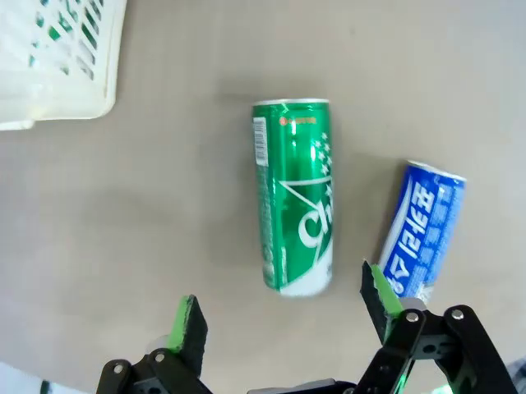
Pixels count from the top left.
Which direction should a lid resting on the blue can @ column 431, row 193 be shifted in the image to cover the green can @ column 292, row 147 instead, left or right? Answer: left
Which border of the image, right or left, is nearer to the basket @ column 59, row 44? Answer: left
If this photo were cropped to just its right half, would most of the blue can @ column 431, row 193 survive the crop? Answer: yes
